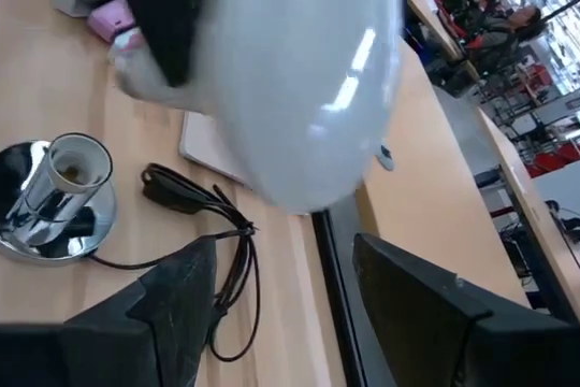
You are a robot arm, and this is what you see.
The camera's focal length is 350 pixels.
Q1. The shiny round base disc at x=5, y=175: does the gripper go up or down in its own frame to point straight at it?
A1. down

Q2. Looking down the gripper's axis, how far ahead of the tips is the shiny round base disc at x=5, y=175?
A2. approximately 0.146 meters

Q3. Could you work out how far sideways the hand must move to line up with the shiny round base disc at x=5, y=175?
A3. 0.192 meters to the left

